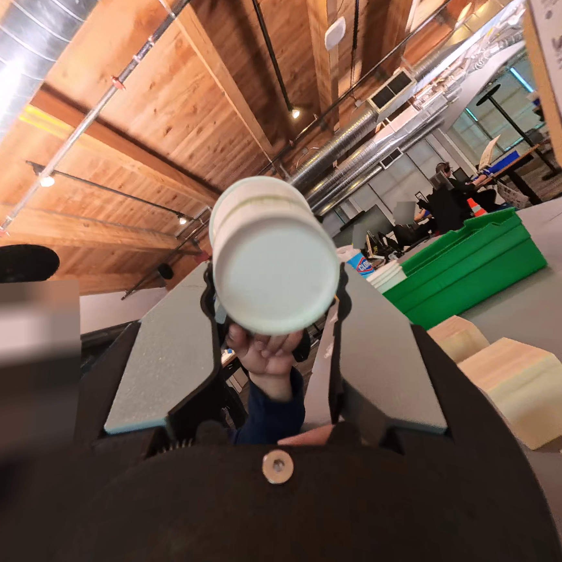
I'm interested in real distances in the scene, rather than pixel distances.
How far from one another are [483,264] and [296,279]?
1.418 ft

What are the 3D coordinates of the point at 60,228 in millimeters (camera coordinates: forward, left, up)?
(2985, 2560, 605)

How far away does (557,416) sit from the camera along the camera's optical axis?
181 millimetres

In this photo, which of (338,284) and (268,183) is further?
(268,183)

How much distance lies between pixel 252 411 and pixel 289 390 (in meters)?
0.06

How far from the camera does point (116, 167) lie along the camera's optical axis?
308.7 cm

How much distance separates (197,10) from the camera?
230.3cm

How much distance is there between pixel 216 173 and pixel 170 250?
5.358ft

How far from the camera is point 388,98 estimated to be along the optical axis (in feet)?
13.99

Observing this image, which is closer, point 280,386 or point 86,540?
point 86,540

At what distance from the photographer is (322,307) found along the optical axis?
13.0 centimetres

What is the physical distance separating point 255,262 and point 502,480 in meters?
0.10

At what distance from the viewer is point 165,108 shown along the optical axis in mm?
2865

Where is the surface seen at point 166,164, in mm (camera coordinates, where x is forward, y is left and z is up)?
(3457, 1523, 1533)

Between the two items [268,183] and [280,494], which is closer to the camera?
[280,494]

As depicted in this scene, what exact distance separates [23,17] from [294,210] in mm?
1918

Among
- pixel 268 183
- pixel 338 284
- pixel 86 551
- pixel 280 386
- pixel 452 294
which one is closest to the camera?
pixel 86 551

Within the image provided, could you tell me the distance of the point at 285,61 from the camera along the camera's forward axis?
3364mm

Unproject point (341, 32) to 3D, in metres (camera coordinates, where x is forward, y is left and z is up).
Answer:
(2.923, -0.648, 2.697)

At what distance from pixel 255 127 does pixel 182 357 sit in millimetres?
3938

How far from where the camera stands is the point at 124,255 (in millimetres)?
4684

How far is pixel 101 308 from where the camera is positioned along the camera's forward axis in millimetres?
4363

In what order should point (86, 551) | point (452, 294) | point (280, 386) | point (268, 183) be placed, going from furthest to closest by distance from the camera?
point (452, 294)
point (280, 386)
point (268, 183)
point (86, 551)
